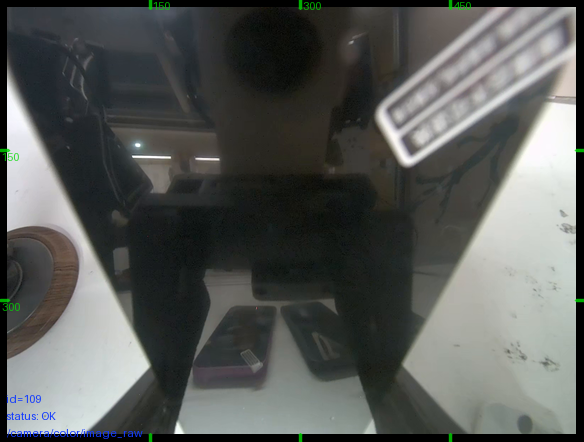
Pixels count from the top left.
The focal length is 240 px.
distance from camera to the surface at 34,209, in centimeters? 20.0 cm
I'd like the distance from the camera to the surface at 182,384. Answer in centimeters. 7.0 cm
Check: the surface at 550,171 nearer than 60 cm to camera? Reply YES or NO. YES
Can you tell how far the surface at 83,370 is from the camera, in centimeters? 15.4 cm
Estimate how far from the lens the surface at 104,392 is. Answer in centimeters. 15.0 cm
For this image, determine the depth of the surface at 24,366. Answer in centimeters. 15.3 cm
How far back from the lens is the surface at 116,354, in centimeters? 15.9 cm
